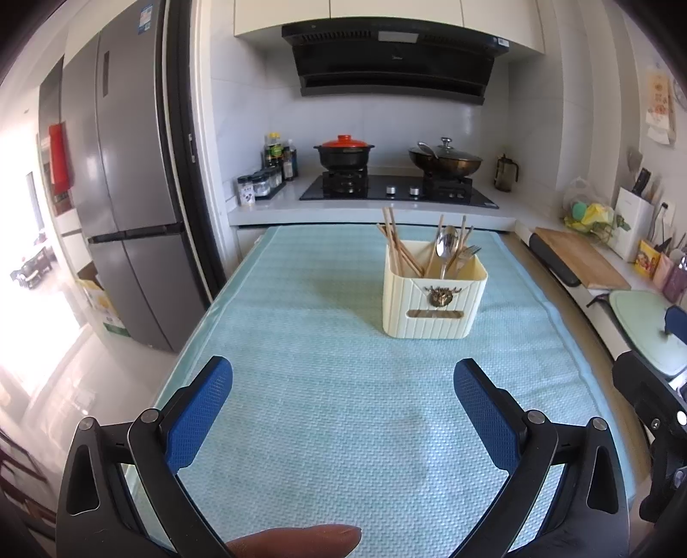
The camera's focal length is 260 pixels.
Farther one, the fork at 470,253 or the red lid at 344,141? The red lid, it's more distant.
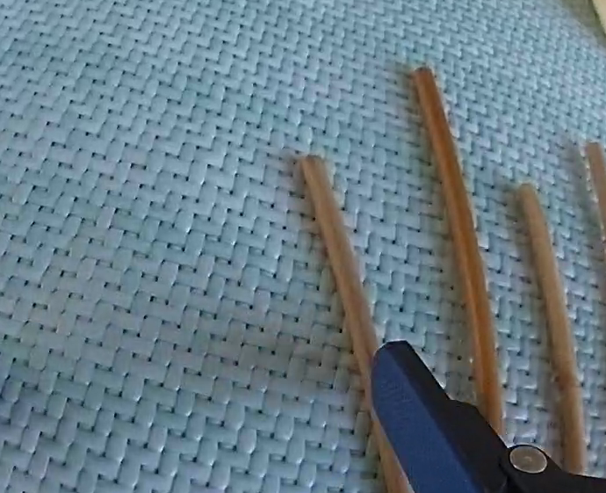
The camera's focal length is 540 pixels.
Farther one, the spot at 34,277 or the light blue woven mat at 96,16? The light blue woven mat at 96,16, it's more distant.
